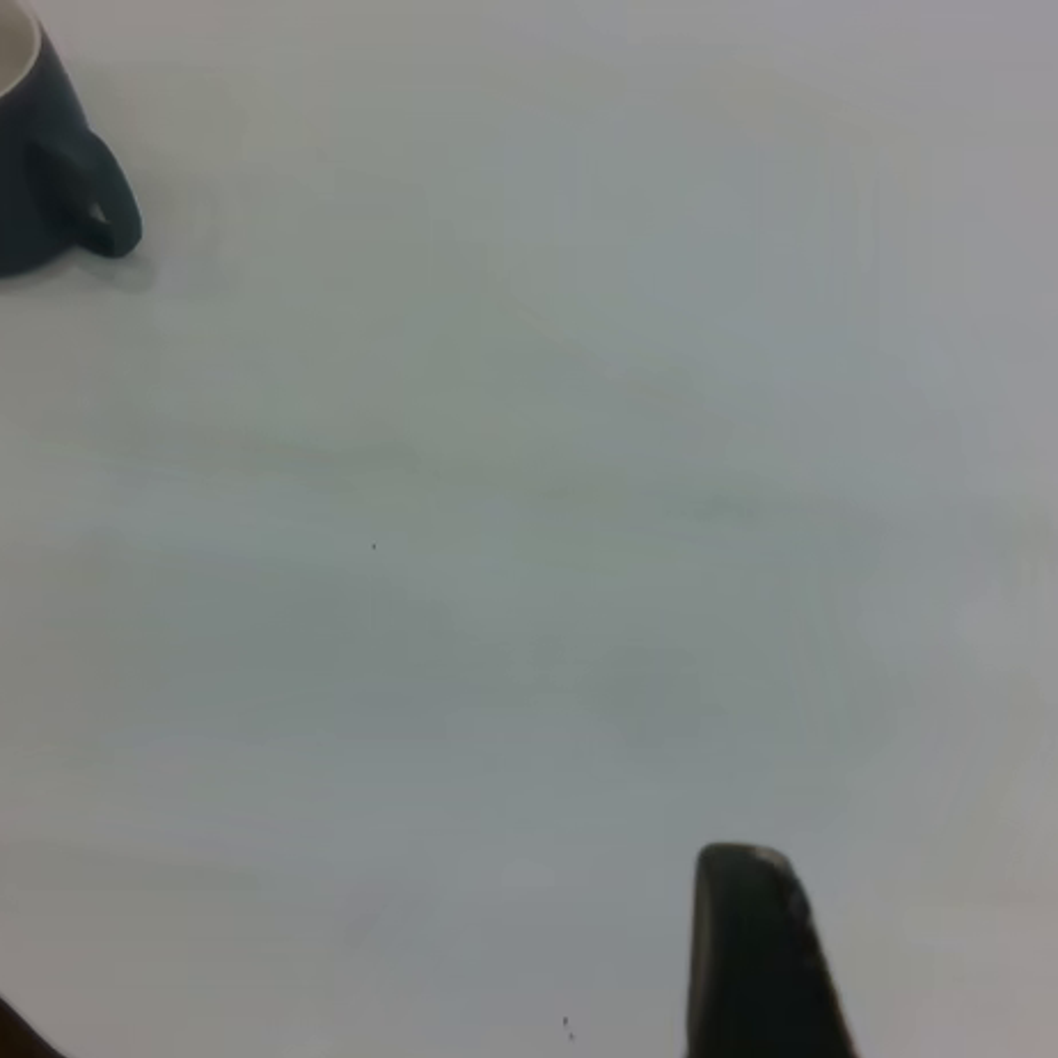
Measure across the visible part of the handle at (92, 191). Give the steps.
Physical span ≈ 2.6 cm
Endpoints: (64, 203), (125, 178)
Apparent span = √((125 − 64)² + (203 − 178)²) = 66 px
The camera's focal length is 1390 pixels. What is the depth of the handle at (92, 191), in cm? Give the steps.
Depth = focal length × physical span / apparent span = 1390 × 2.6 / 66 = 54.8 cm
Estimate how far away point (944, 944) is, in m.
0.456
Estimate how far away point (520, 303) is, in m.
0.585
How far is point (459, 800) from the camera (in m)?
0.478
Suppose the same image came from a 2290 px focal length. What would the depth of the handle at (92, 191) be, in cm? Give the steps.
Depth = focal length × physical span / apparent span = 2290 × 2.6 / 66 = 90.2 cm
